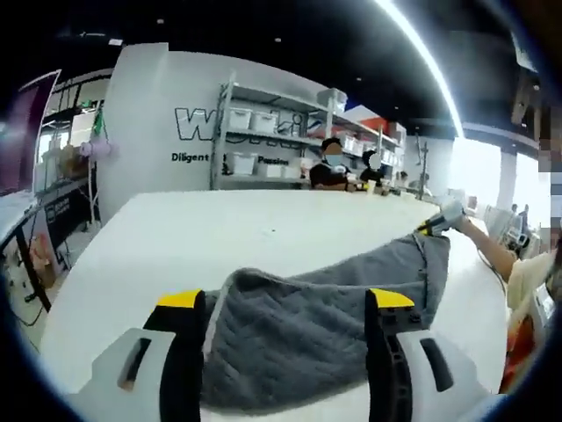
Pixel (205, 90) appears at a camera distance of 7 feet.
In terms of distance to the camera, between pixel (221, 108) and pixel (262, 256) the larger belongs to pixel (221, 108).
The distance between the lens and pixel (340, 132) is 12 feet.
